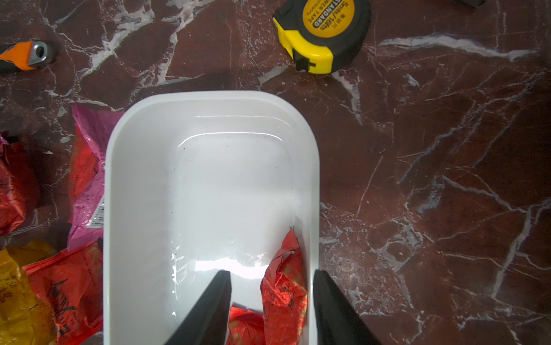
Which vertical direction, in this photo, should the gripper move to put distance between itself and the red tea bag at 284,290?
up
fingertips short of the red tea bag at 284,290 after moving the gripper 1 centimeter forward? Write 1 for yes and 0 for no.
1
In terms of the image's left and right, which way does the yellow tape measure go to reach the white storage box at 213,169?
left
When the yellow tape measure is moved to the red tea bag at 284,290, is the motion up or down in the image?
down
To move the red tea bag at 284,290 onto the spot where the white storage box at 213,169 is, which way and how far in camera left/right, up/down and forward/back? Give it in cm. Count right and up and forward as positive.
(-7.1, +8.5, +6.1)
